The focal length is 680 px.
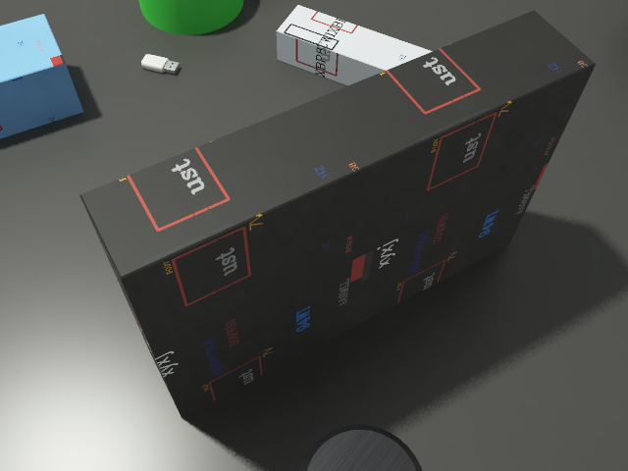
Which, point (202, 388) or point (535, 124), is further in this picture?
point (202, 388)

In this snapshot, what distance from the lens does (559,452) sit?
473 mm

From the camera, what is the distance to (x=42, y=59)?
1.940ft

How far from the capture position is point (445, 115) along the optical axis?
0.376 m

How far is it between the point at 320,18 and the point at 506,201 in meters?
0.289

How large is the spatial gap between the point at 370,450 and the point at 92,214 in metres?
0.185

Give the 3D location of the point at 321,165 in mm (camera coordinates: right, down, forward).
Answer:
(4, -37, 355)

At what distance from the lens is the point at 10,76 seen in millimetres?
579

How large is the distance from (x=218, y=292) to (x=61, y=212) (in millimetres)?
266

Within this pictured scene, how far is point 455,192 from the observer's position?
1.430 ft

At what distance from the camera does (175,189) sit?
34.4 cm

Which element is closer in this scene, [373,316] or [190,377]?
[190,377]

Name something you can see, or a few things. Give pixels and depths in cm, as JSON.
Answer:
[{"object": "USB stick", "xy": [159, 64], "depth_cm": 66.7}]

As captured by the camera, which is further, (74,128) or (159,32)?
(159,32)

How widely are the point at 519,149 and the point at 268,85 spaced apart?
0.996ft

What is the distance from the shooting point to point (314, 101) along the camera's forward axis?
0.380m

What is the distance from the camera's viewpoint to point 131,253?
32.3 cm

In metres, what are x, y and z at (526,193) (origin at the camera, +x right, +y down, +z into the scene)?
(0.157, -0.031, 0.501)
